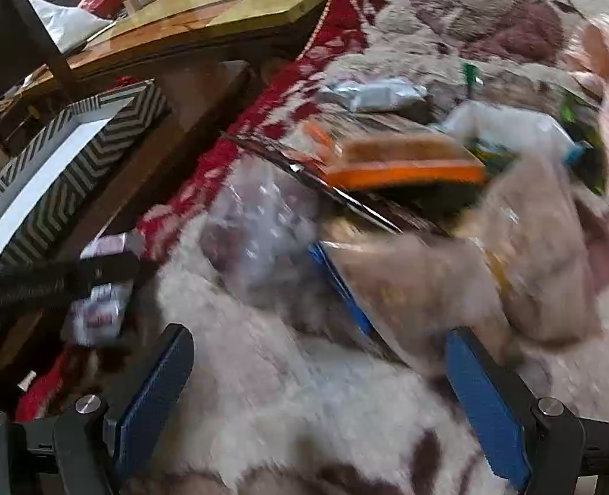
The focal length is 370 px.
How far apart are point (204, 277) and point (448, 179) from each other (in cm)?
14.1

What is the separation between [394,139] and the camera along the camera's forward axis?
148mm

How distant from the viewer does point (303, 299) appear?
0.170m

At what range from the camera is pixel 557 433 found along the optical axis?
0.058m

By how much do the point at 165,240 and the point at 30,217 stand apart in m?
0.139

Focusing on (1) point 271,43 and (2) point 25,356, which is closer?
(2) point 25,356

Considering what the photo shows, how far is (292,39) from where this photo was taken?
0.508 metres

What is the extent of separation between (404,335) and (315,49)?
1.236ft

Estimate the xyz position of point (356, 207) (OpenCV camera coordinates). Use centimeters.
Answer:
(2.1, -1.6, 14.8)

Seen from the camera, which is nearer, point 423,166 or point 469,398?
point 469,398

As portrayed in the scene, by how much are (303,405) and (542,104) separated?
0.205 m

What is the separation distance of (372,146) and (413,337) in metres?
0.079

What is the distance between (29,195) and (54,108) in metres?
1.063

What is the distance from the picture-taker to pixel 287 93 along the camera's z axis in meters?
0.327

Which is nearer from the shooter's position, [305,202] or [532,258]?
[532,258]

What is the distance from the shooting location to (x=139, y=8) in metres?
1.096

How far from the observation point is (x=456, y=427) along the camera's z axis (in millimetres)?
130

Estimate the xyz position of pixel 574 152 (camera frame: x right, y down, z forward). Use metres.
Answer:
(0.131, -0.046, 0.139)

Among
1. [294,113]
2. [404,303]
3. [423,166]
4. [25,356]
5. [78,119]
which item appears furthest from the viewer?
[78,119]

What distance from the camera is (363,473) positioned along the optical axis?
128 millimetres

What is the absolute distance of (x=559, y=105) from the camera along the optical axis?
0.167 m

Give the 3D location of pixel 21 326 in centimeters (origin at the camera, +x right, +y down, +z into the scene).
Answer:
(-22.2, 6.3, 22.0)

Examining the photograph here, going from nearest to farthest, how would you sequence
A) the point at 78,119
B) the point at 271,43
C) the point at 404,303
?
the point at 404,303
the point at 78,119
the point at 271,43
